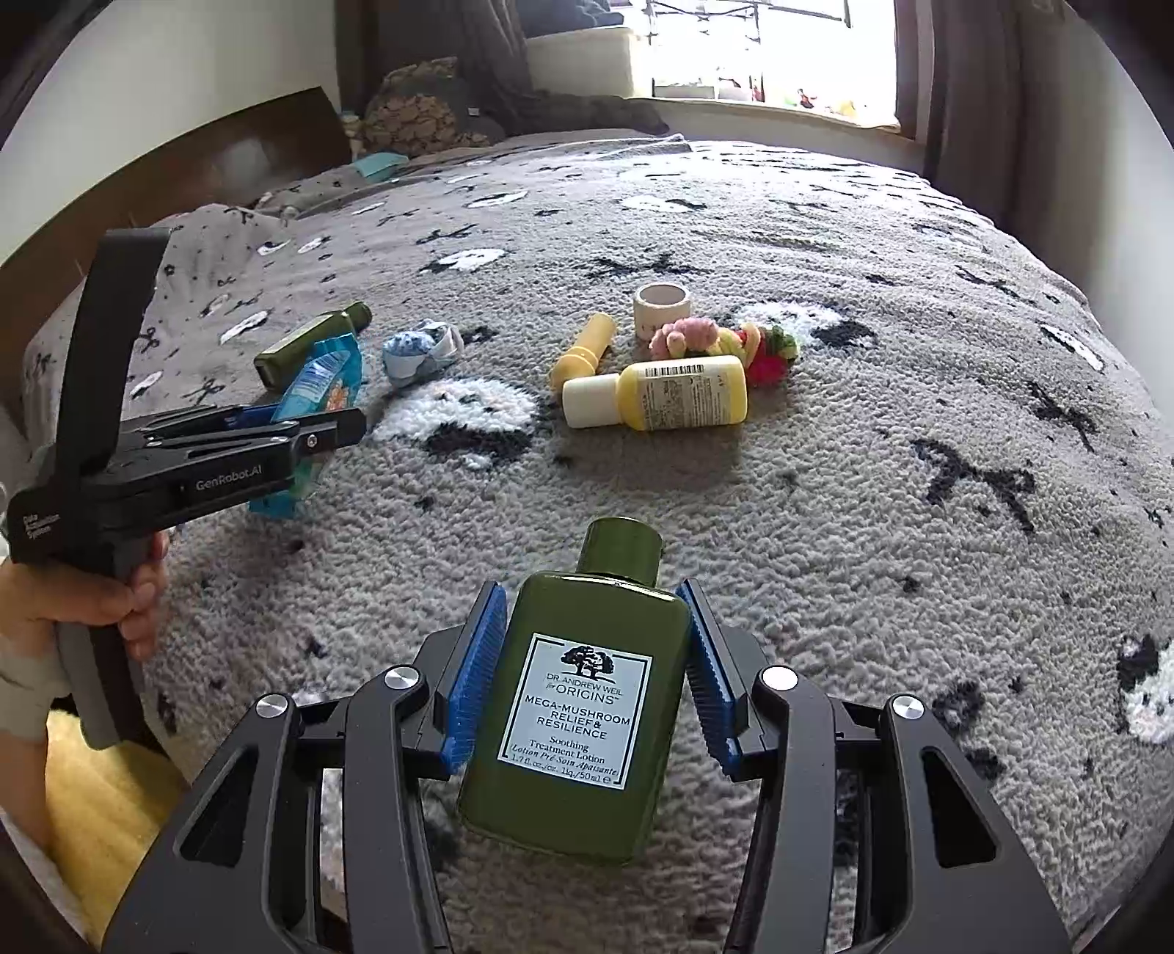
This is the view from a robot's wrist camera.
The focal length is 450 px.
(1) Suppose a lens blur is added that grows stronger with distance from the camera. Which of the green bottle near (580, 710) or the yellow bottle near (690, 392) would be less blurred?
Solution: the green bottle
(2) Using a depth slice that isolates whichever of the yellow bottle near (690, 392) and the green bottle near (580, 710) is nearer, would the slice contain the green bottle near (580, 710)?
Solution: yes
